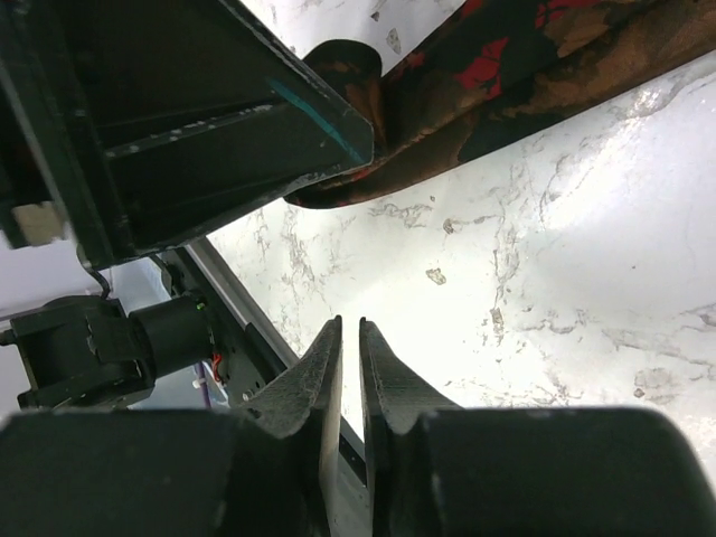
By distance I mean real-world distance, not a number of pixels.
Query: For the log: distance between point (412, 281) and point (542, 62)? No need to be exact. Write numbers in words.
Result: Eleven centimetres
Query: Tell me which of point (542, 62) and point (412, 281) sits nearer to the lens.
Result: Point (542, 62)
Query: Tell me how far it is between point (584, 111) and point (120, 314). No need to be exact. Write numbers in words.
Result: Thirty-five centimetres
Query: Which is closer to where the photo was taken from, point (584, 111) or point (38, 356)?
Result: Point (584, 111)
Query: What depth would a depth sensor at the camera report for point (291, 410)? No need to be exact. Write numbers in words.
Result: Eight centimetres
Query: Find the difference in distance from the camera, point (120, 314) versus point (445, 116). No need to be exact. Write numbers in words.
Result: Nineteen centimetres
